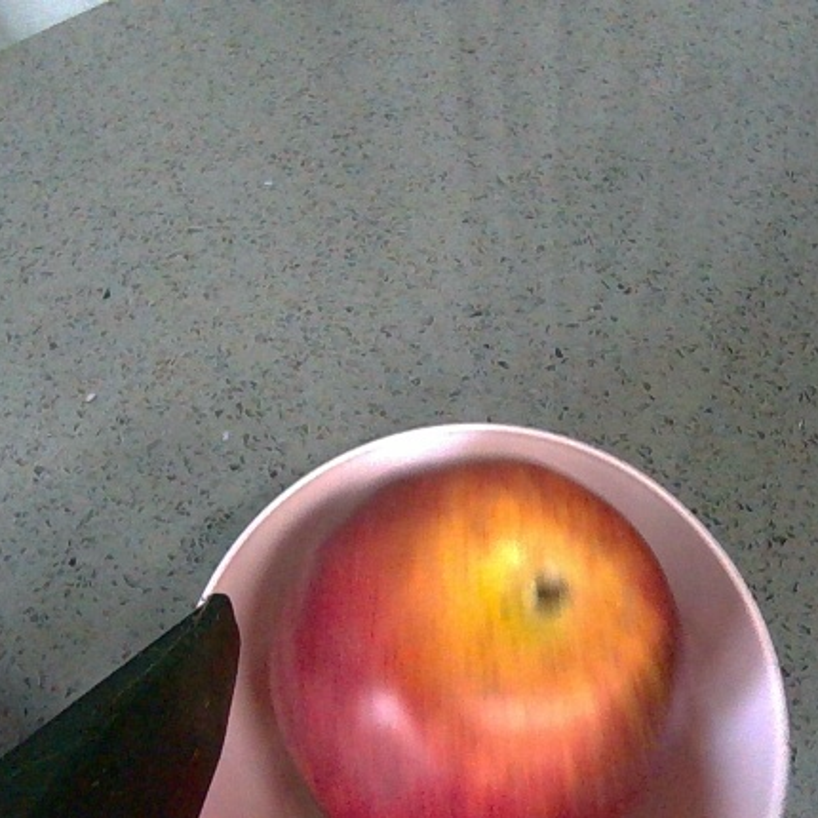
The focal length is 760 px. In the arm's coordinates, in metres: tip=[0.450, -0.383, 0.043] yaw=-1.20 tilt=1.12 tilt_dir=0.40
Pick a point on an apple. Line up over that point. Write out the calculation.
Apple: at (474, 645)
Going straight down, the gripper lands at: (528, 670)
Error right in the picture ~ -0.008 m
Error up in the picture ~ 0.003 m
Picture right, in the arm's axes = (cos(yaw), sin(yaw)) = (cos(-1.20), sin(-1.20)) = (0.362, -0.932)
Picture up, in the arm's axes = (-sin(yaw), cos(yaw)) = (0.932, 0.362)
Move = error right * picture right + error up * picture up = -0.008 * (0.362, -0.932) + 0.003 * (0.932, 0.362) = (0.000, 0.009) m
New position = tip + move = (0.450, -0.383) + (0.000, 0.009) = (0.450, -0.374) m
Length of the move = sqrt(0.000**2 + 0.009**2) = 0.009 m
Lined up to begin with (within 0.02 m)? 0.009 < 0.02, so yes
